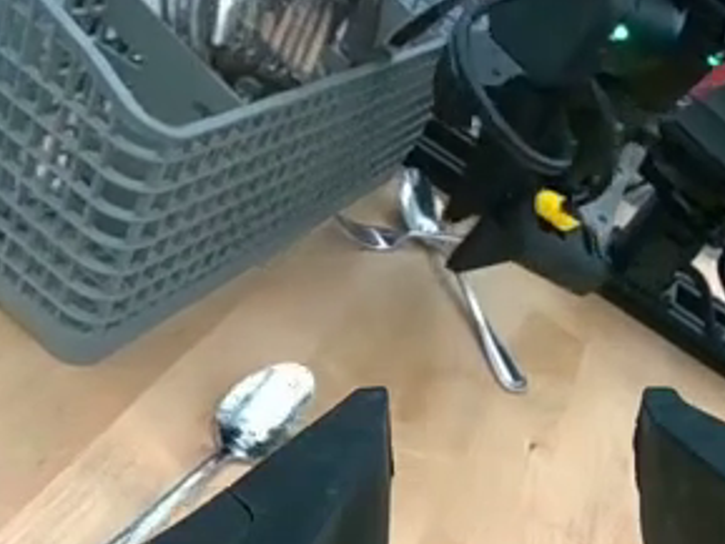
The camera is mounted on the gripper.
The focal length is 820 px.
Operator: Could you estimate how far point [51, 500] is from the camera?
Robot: about 31.8 cm
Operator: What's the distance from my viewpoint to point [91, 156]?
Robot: about 30.2 cm
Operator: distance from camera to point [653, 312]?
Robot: about 59.3 cm
